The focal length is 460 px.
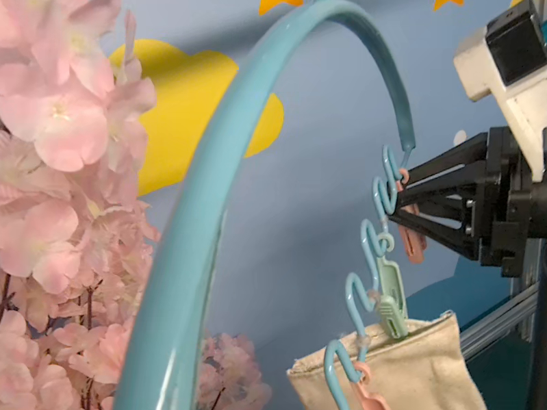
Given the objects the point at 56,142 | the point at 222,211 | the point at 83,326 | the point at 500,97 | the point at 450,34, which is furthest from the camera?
the point at 450,34

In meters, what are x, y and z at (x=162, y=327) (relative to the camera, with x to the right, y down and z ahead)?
(-0.015, 0.016, 0.062)

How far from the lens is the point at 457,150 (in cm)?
32.9

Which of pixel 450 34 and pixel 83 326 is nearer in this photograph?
pixel 83 326

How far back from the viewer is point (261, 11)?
510mm

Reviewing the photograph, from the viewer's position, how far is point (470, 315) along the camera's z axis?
2.772 ft

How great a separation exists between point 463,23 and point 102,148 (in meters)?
0.630

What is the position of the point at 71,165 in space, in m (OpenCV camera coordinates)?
(-0.069, -0.011, 0.166)

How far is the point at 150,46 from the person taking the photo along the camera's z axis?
18.04 inches

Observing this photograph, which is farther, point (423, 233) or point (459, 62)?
point (423, 233)

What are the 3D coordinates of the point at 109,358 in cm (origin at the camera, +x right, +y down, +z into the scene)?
(-11.1, 9.9, 30.6)

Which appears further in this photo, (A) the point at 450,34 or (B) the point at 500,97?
(A) the point at 450,34

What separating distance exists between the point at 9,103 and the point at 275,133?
1.310ft

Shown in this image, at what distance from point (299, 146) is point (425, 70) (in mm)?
218

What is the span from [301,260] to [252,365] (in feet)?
0.519

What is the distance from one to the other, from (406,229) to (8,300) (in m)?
0.275

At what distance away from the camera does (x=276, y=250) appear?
0.579 metres

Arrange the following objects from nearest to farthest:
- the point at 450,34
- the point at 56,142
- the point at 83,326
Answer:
the point at 56,142
the point at 83,326
the point at 450,34

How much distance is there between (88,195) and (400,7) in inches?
19.93

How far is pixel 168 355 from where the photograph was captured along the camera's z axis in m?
0.060

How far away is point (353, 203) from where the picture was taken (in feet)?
2.071

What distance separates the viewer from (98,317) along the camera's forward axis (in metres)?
0.326

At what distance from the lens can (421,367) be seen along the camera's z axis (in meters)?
0.242
